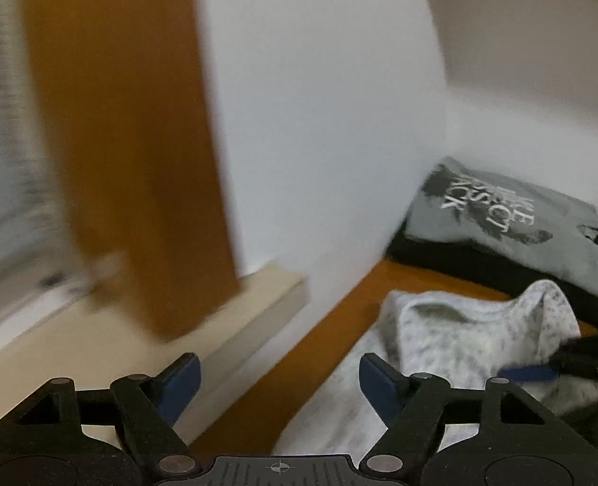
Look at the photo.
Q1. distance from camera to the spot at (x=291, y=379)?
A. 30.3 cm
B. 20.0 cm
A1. A

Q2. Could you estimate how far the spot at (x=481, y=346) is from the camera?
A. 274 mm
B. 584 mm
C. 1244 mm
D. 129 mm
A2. A

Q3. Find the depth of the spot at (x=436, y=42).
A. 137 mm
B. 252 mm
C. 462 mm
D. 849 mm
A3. C

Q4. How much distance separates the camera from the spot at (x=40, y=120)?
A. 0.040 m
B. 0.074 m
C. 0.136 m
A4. C

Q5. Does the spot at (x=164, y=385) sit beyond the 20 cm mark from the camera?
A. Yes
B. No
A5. B

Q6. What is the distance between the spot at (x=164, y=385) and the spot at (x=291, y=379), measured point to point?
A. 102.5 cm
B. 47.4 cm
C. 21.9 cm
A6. C

